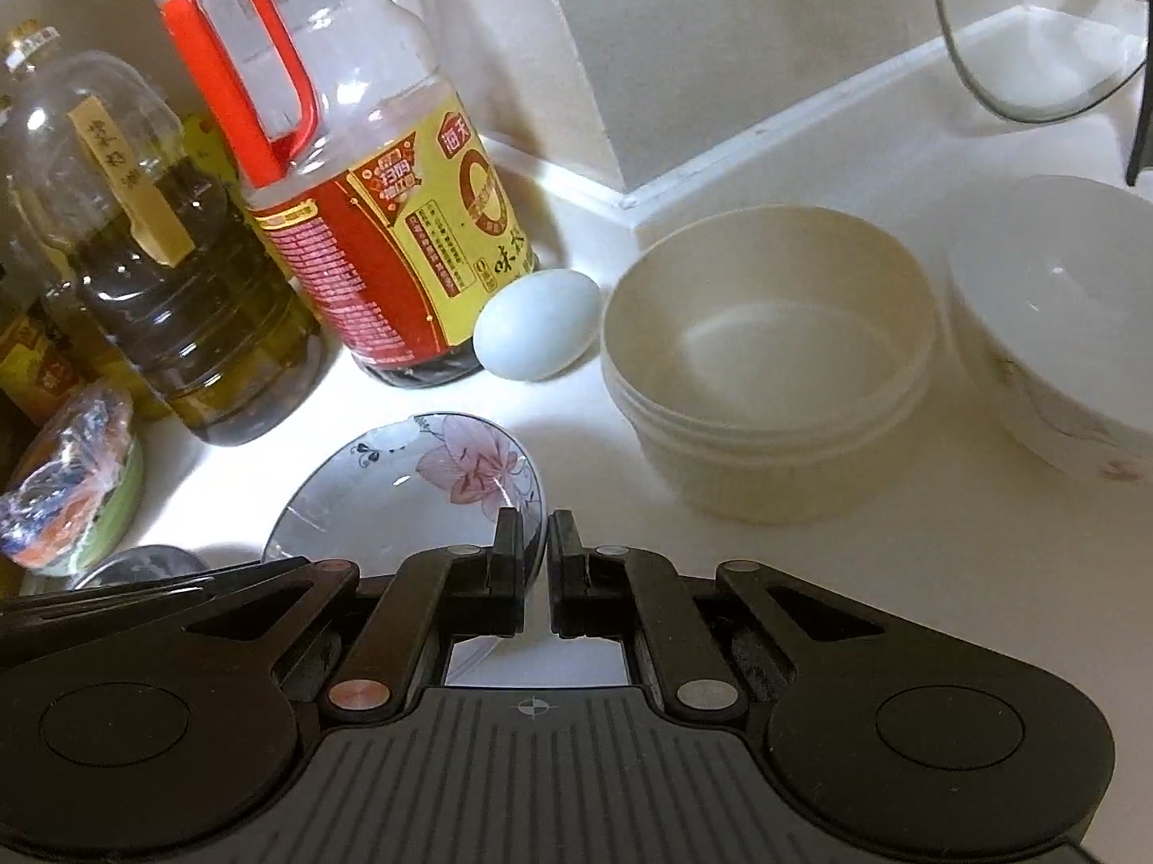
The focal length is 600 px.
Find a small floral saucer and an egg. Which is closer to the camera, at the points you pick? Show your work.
Small floral saucer: pixel (412, 485), depth ≈ 19.1 cm
Egg: pixel (535, 328), depth ≈ 25.0 cm
Depths: 19.1 < 25.0
Answer: small floral saucer
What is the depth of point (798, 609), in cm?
7.7
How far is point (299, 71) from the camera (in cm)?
20.3
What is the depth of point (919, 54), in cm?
27.1
